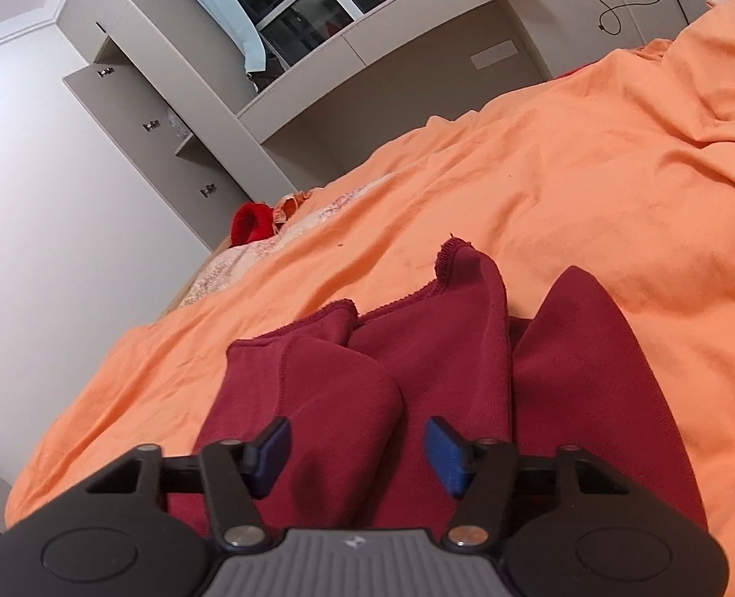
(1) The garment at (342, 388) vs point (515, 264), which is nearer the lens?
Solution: the garment at (342, 388)
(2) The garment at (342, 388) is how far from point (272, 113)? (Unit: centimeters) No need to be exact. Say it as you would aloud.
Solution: one hundred ninety centimetres
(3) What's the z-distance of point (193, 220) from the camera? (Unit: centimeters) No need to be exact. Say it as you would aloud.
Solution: two hundred seven centimetres
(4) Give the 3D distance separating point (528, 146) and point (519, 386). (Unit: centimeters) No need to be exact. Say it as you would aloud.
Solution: thirty-two centimetres
